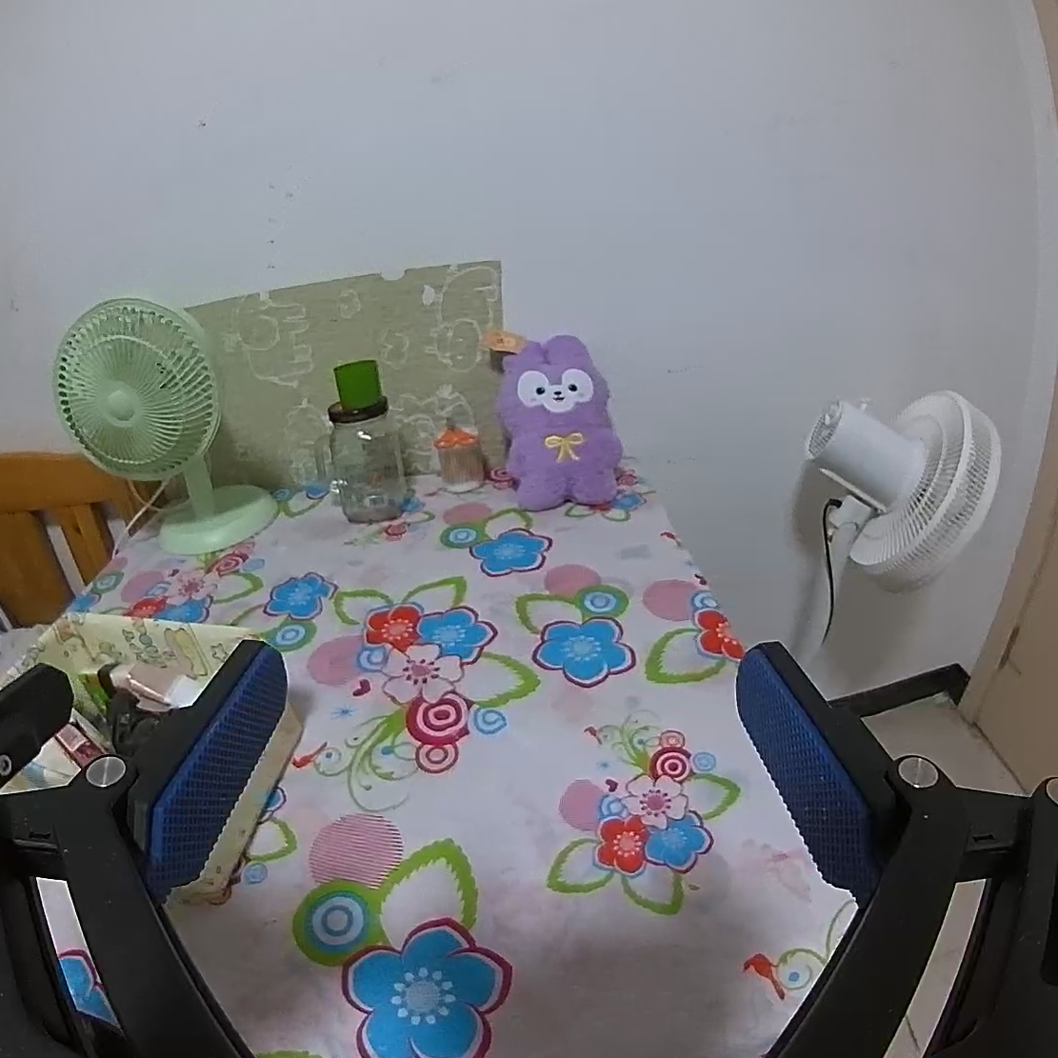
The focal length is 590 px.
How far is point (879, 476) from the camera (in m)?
0.643
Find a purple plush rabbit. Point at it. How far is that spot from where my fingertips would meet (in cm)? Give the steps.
Where the fingertips would meet: pixel (514, 646), depth ≈ 12.9 cm
Purple plush rabbit: pixel (553, 397), depth ≈ 68.0 cm
Ahead = object depth - fingertip depth = 68.0 - 12.9 = 55.1 cm
Right of the fingertips ≈ 5.1 cm
Down from the fingertips ≈ -13.9 cm
Distance = √(ahead² + right² + down²) = √(55.1² + 5.1² + (-13.9)²) = 57.1 cm
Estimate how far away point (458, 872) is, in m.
0.275
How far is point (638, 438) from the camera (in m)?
0.810
